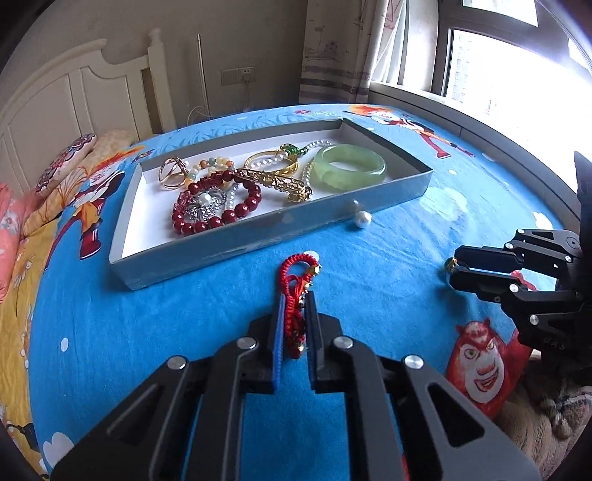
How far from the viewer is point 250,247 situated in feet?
0.510

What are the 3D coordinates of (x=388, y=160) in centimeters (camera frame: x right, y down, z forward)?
(11.1, -9.9, 24.4)

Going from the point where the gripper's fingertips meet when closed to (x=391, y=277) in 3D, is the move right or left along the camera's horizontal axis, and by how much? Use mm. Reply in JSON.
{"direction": "right", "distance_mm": 67}

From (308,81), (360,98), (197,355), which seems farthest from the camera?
(308,81)

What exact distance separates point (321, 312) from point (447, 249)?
0.406 ft

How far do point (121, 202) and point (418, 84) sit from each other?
1111 mm

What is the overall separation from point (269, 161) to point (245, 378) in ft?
0.720

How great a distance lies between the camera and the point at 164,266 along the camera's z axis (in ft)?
0.435

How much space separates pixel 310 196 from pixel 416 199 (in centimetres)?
11.4

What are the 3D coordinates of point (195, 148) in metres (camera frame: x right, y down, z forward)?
(-0.122, -0.116, 0.243)

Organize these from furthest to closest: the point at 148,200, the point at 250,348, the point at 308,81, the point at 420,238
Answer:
the point at 308,81 → the point at 148,200 → the point at 420,238 → the point at 250,348

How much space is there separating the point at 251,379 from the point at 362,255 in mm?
120

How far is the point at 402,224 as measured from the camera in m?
0.184

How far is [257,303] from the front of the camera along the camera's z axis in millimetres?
134

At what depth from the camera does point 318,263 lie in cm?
15.2

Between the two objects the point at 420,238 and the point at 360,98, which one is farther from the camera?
the point at 360,98

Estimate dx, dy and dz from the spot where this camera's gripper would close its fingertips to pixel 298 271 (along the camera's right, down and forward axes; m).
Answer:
(0.002, -0.016, 0.020)

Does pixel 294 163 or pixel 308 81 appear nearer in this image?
pixel 294 163

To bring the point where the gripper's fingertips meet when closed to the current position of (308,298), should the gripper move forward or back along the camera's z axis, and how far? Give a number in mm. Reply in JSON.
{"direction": "back", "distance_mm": 19}

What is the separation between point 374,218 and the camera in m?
0.189

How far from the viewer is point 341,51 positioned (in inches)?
26.13

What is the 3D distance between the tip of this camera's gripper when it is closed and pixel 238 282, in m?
0.041

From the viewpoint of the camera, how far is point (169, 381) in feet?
0.179

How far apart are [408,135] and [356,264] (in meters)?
0.342

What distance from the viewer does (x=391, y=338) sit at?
11.6cm

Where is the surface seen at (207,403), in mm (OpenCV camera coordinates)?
(-24, 44, 47)

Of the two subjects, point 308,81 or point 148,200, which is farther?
point 308,81
